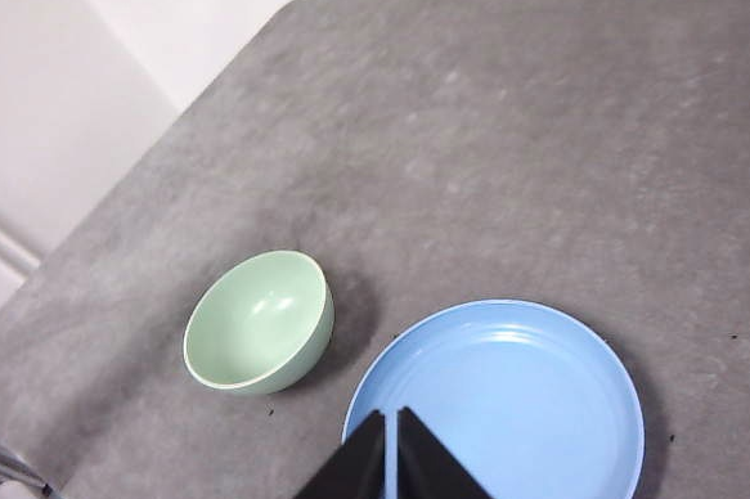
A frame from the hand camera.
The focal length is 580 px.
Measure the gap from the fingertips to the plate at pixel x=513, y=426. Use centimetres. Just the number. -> 29.5
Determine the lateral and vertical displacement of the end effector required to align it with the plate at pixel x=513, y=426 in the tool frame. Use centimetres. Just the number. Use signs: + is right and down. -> (8.6, 16.0)
